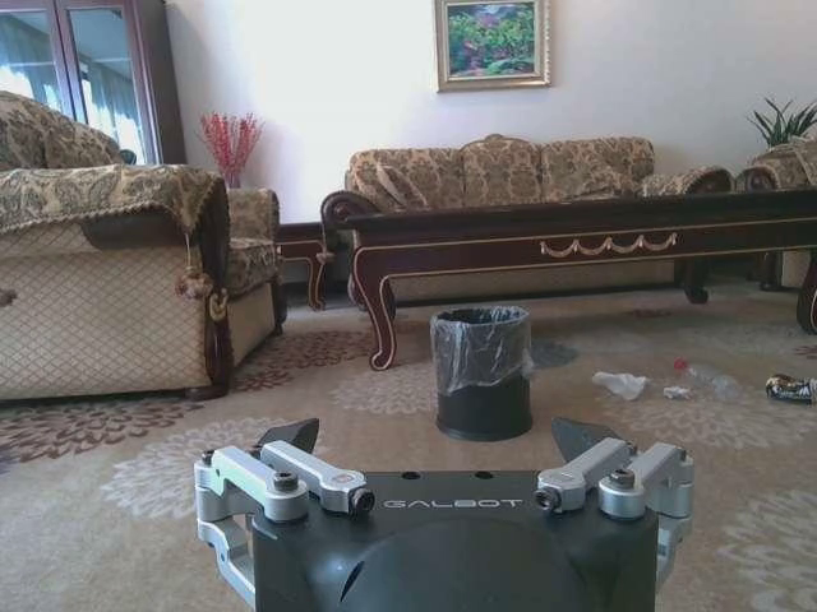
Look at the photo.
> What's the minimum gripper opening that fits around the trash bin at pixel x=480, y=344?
20.7 cm
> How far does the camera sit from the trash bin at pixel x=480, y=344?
105.5 cm
